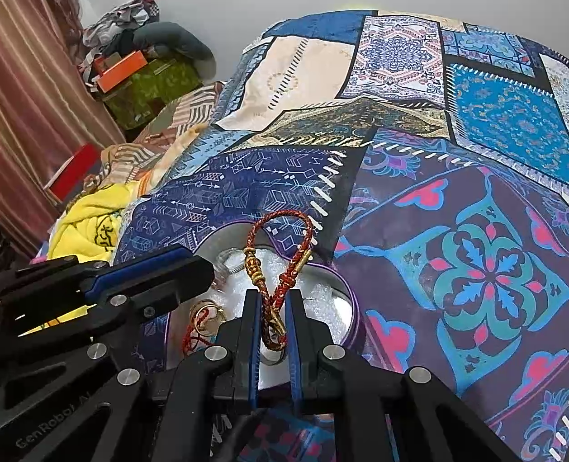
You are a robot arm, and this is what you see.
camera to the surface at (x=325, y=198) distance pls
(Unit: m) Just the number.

0.178

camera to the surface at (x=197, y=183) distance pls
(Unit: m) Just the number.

0.232

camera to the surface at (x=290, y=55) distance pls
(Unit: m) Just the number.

0.449

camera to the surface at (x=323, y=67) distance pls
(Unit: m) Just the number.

0.435

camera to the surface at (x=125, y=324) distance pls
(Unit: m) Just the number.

0.083

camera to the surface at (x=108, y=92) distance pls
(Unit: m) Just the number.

1.168

